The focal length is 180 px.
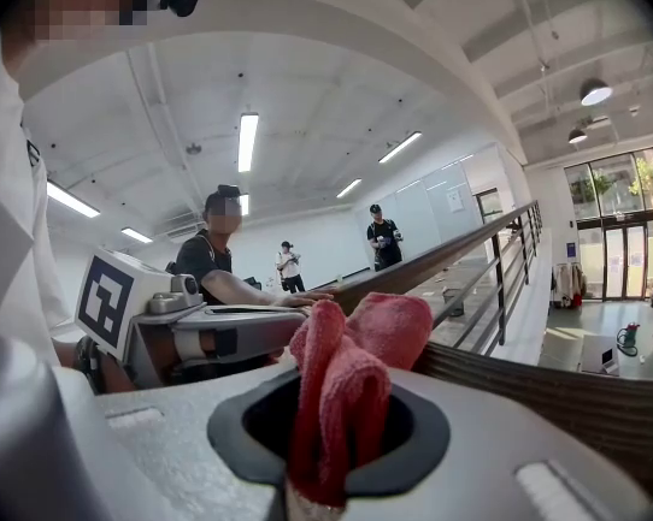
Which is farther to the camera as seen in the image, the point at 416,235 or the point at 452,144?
the point at 416,235

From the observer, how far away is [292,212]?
5.434 metres

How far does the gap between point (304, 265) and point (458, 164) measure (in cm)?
482.6

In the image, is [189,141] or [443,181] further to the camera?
[443,181]

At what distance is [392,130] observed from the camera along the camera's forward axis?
3684 millimetres

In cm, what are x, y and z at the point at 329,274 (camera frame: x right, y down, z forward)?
(9.4, 44.6, 561.2)

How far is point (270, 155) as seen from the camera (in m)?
3.623

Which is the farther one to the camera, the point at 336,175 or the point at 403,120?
the point at 336,175

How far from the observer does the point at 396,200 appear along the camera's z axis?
501.3 centimetres

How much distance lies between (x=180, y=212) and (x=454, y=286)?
6.168 m

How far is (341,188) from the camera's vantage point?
5.874m

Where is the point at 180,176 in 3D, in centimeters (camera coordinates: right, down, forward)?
(-276.3, -161.8, 277.9)

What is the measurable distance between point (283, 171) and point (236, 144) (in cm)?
164.3

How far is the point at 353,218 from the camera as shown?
5981mm

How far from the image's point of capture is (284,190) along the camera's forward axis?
5416 millimetres

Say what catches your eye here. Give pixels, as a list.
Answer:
- cloth [366, 331]
- handrail [566, 408]

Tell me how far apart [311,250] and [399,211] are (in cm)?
287.3

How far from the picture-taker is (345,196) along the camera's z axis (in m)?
5.955
